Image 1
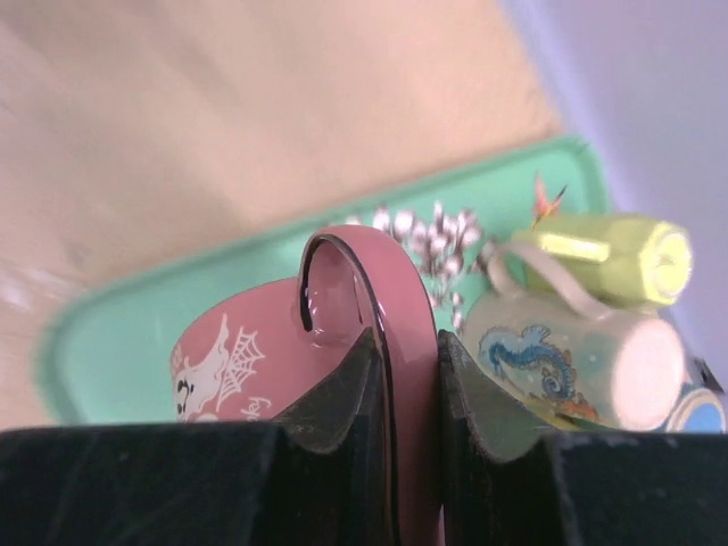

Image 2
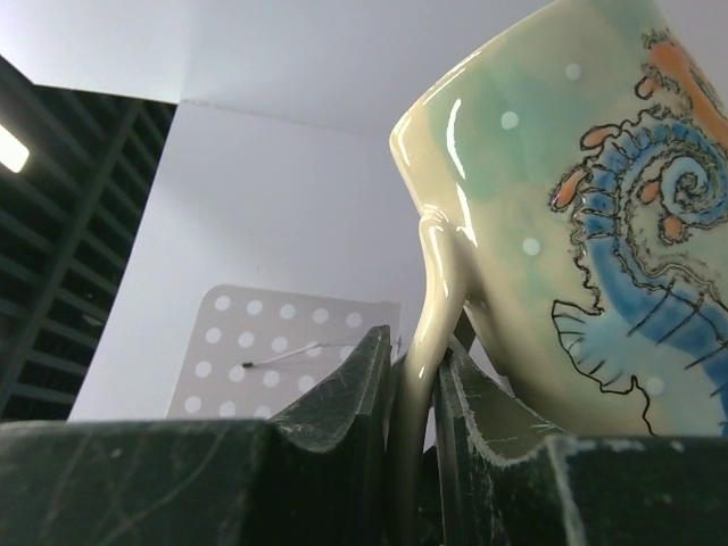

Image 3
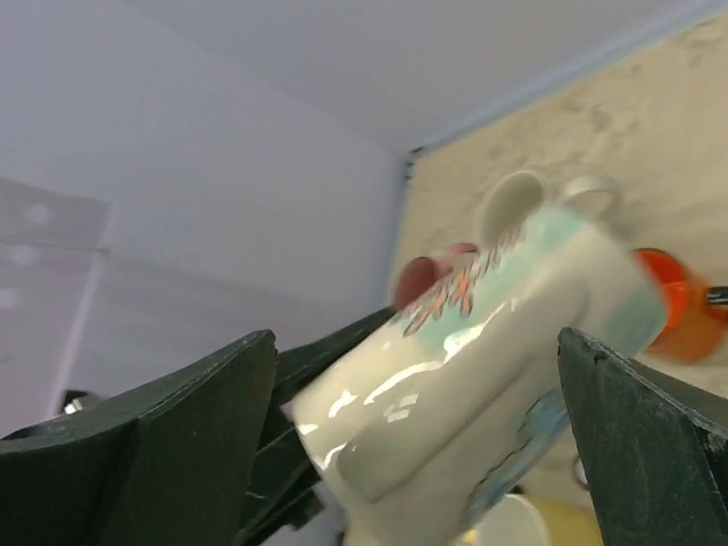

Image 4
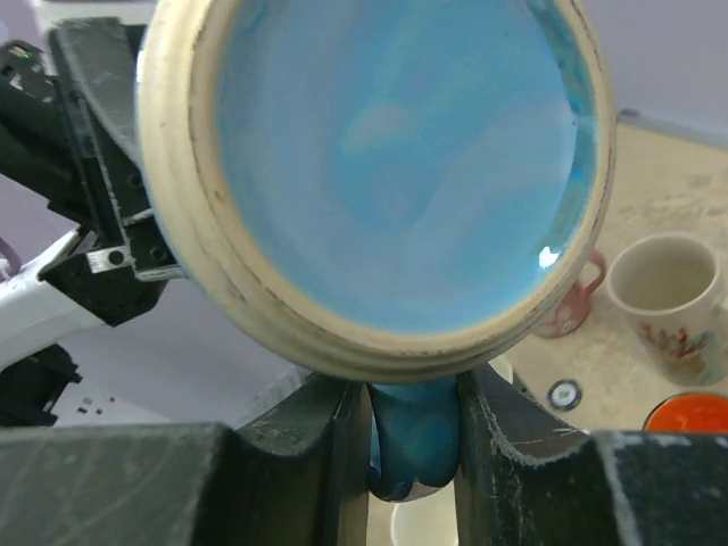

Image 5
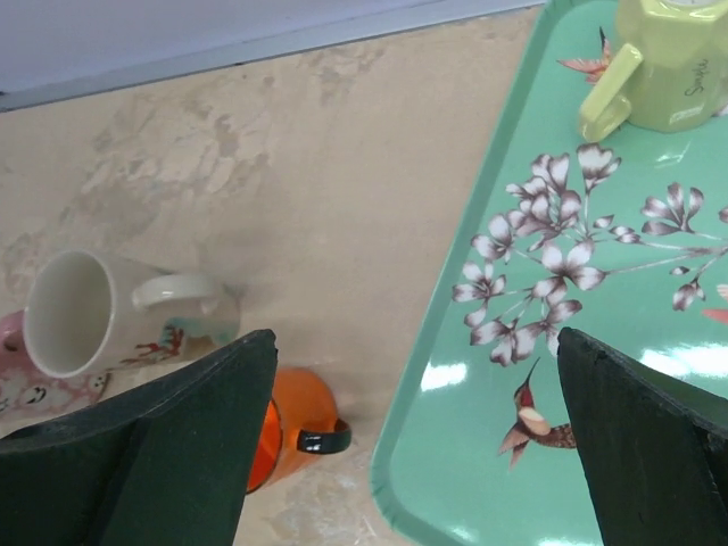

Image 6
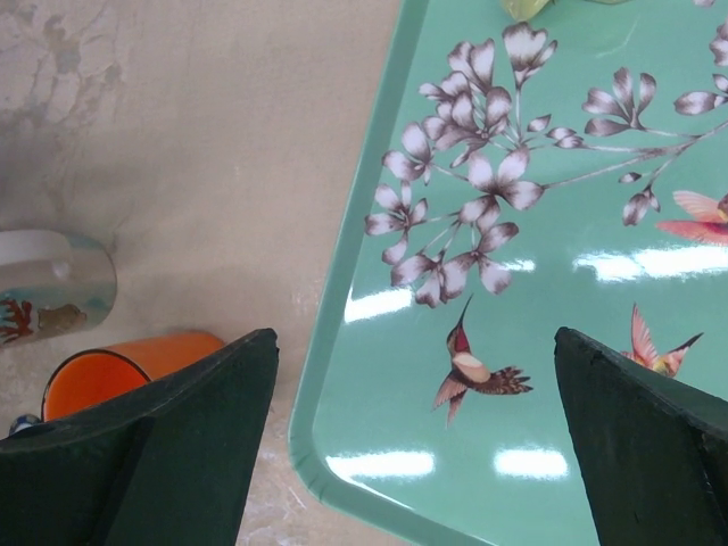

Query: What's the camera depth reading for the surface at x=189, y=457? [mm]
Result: Depth: 96mm.
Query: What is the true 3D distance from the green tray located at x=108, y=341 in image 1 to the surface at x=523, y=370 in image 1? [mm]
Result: My estimate is 260mm.
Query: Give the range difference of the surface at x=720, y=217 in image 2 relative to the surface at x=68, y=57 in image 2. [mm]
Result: About -769mm.
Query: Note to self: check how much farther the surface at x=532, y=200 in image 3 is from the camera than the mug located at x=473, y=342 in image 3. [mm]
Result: Looks like 317mm.
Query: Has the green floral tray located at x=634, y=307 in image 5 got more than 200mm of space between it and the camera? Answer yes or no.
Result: Yes
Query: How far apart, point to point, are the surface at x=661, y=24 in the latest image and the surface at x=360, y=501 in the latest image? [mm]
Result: Approximately 342mm.
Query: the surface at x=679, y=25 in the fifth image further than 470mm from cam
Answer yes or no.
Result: No
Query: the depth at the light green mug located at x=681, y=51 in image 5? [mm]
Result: Roughly 251mm.
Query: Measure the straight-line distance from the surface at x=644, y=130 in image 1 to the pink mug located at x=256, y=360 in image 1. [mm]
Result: They're about 408mm apart.
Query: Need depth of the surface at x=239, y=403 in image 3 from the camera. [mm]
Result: That's 120mm.
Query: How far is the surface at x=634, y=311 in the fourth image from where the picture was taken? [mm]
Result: Its depth is about 397mm.
